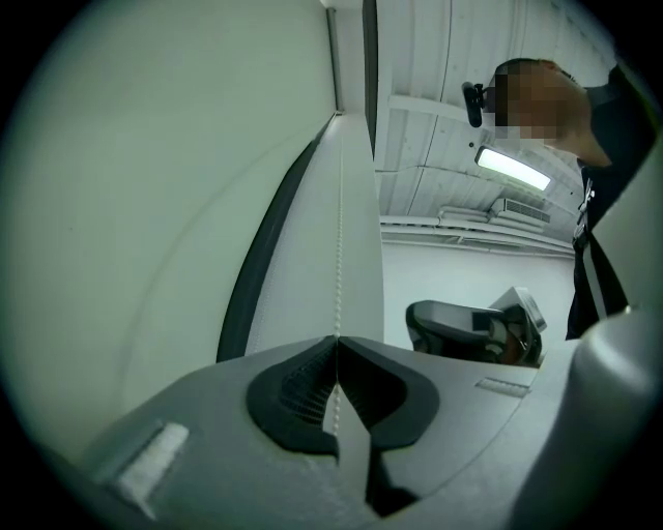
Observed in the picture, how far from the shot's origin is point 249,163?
0.249 m

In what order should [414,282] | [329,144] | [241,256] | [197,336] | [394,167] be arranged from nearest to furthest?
[197,336], [241,256], [329,144], [394,167], [414,282]

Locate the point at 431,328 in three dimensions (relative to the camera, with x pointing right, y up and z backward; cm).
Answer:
(8.8, -5.8, -11.8)

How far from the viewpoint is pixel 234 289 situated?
0.815 feet

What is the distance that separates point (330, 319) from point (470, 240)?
2.536m

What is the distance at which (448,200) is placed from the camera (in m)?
1.619

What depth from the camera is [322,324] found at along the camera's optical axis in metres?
0.240

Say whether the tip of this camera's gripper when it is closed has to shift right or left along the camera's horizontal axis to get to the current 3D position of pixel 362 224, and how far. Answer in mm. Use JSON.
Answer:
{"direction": "right", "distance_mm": 60}

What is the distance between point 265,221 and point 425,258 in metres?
2.101

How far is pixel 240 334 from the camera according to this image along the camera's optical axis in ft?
0.758

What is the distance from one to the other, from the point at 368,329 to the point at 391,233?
77.07 inches

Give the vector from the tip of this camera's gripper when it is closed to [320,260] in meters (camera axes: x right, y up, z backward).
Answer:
(-0.028, 0.058, -0.189)

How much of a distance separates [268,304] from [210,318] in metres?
0.100

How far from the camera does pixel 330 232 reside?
33.0cm

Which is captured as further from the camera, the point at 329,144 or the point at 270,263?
the point at 329,144

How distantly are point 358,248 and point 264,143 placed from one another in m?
0.309

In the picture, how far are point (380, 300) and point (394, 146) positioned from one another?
1646 mm

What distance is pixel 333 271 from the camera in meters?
0.284

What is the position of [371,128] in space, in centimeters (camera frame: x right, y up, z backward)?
(33.3, 110.5, -103.6)

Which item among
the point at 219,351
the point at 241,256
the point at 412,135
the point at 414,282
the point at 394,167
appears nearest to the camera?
the point at 219,351

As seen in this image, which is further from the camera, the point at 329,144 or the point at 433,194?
the point at 433,194

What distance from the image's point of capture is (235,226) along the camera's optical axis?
0.803 ft

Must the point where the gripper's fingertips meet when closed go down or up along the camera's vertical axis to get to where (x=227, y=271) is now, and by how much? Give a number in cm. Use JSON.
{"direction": "up", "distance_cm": 3.9}

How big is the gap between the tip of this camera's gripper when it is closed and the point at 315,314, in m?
0.147

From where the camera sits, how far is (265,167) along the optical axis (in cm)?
30.3

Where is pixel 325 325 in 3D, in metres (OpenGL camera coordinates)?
(-0.008, -0.100, -0.239)
